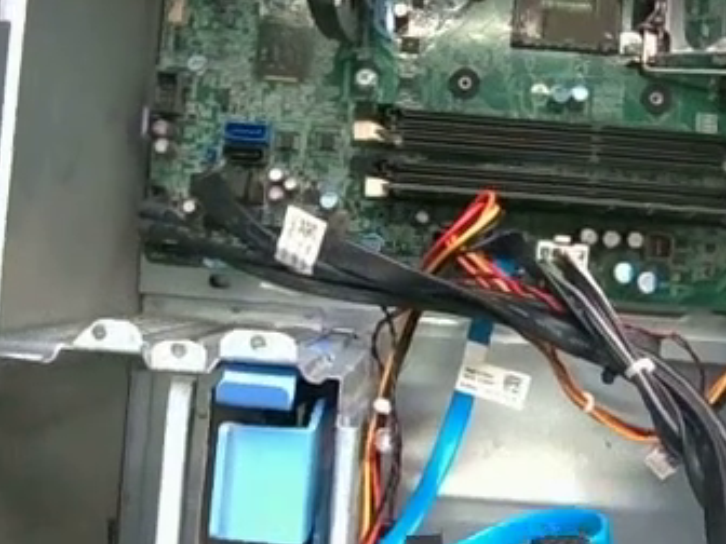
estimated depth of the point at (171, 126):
336 mm
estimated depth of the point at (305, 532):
198 mm
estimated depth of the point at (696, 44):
321 mm
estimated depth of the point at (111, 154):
302 mm
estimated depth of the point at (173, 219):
306 mm
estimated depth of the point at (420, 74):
333 mm
